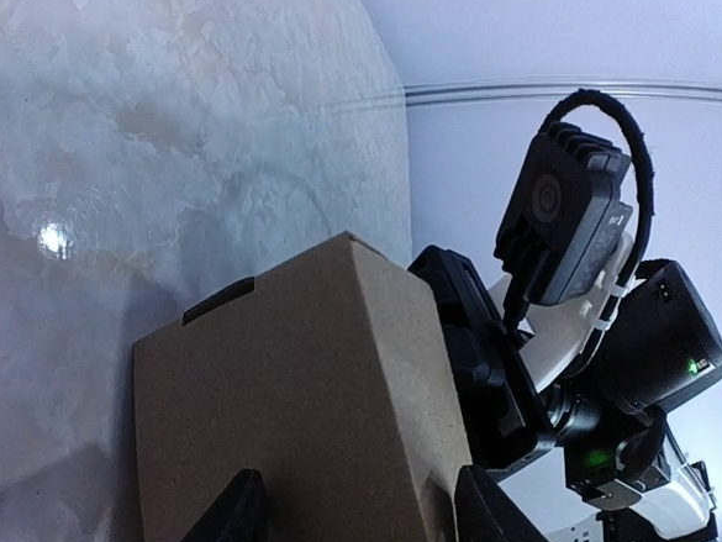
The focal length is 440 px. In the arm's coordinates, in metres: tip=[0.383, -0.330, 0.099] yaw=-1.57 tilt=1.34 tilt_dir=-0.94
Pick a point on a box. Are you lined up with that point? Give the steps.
Box: at (307, 375)
Going straight down, the gripper lands at: (203, 466)
Offset right in the picture ≈ -0.004 m
Offset up in the picture ≈ 0.027 m
Picture right, in the arm's axes = (cos(yaw), sin(yaw)) = (cos(-1.57), sin(-1.57)) = (0.001, -1.000)
Picture up, in the arm's axes = (-sin(yaw), cos(yaw)) = (1.000, 0.001)
Move = offset right × picture right + offset up × picture up = -0.004 × (0.001, -1.000) + 0.027 × (1.000, 0.001) = (0.027, 0.004) m
New position = tip + move = (0.383, -0.330) + (0.027, 0.004) = (0.410, -0.326) m
Length of the move = √(0.027² + 0.004²) = 0.027 m
Lined up (within 0.02 m)? 0.027 ≥ 0.02, so no
